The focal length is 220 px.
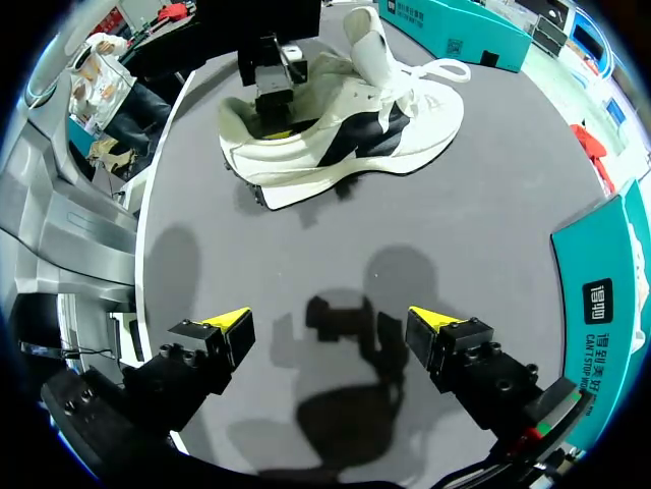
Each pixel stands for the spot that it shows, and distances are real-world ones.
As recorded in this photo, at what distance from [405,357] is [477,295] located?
0.099 metres

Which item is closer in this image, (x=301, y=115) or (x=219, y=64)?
(x=301, y=115)

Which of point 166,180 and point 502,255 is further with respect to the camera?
point 166,180

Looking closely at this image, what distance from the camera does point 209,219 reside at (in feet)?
0.843

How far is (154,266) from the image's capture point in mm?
254

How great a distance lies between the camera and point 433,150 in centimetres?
21.2

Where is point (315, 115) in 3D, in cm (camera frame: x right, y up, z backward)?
(-1.0, 10.3, -16.6)

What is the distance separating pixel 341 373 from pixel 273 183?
201mm

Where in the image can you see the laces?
[442,72]

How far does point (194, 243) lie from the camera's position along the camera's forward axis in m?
0.250

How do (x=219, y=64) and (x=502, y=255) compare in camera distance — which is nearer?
(x=502, y=255)

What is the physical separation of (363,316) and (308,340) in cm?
6.0

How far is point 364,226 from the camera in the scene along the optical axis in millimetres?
222

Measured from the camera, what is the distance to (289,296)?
0.698 ft

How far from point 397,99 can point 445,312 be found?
213 millimetres

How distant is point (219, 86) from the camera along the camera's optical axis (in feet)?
1.209

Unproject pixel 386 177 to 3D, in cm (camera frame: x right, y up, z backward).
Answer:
(6.6, 6.5, -23.4)

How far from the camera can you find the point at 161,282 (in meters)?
0.244
